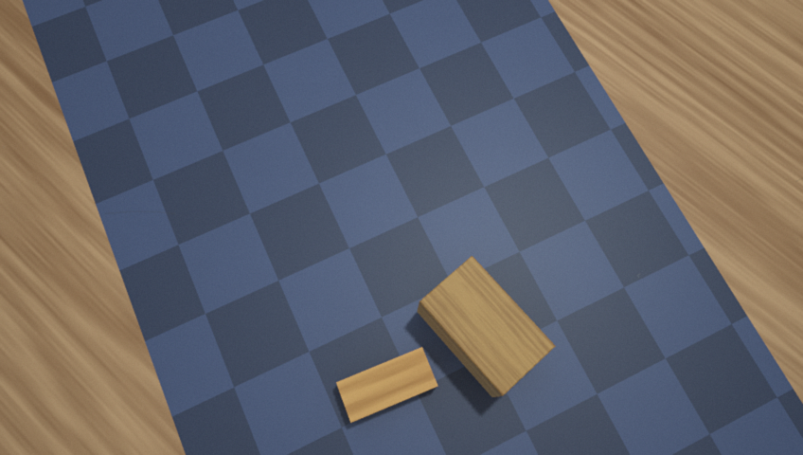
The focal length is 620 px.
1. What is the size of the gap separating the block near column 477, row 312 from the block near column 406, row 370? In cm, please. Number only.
1.0
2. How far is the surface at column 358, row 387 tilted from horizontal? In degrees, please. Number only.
0
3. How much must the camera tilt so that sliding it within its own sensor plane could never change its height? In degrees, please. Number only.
16
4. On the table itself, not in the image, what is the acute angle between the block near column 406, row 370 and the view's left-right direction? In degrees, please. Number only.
22
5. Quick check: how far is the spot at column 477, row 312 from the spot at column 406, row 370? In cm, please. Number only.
4.0
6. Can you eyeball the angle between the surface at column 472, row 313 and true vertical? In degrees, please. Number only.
90
